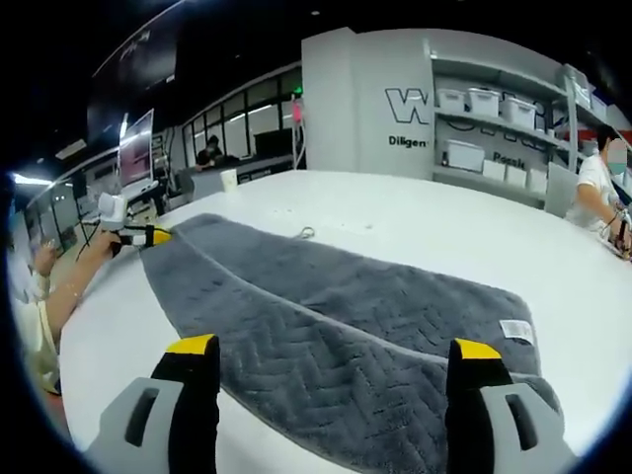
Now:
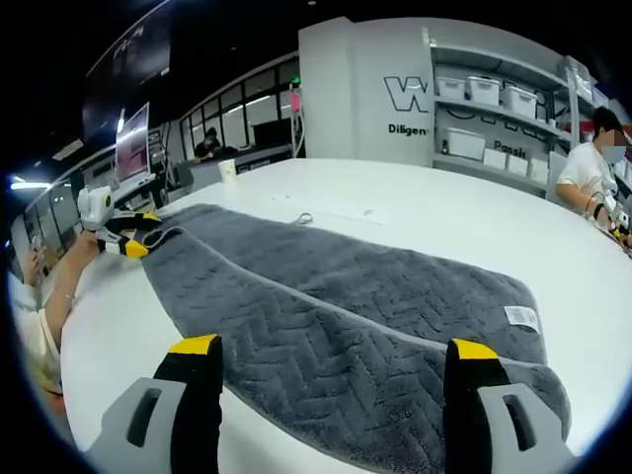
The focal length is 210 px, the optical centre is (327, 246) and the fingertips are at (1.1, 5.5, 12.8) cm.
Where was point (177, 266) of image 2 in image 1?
[181, 276]
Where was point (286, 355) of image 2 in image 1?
[290, 366]
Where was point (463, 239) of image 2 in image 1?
[461, 254]
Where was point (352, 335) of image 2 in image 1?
[353, 348]
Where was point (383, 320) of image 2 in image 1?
[383, 334]
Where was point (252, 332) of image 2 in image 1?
[256, 344]
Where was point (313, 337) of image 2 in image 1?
[316, 350]
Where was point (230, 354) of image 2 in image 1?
[235, 365]
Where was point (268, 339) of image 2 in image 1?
[272, 351]
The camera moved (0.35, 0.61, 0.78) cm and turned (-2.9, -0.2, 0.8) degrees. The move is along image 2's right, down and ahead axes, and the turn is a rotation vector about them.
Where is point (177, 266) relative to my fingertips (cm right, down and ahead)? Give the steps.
In image 1: (181, 276)
Lens distortion: too large to triangulate
Depth ~ 25.2 cm
Right of the camera ~ -22.2 cm
Down from the camera ~ 2.9 cm
From the fingertips = (right, down, depth) - fingertips = (-22.2, 2.9, 25.2) - (1.1, 5.5, 12.8) = (-23.3, -2.6, 12.4) cm
Would closing now pinch that exact spot? no
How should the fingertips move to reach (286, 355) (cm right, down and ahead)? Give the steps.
In image 1: (290, 366)
Lens distortion: too large to triangulate
Depth ~ 14.2 cm
Right of the camera ~ -3.1 cm
Down from the camera ~ 8.2 cm
From the fingertips = (right, down, depth) - fingertips = (-3.1, 8.2, 14.2) - (1.1, 5.5, 12.8) = (-4.2, 2.7, 1.4) cm
Would closing now pinch that exact spot? no
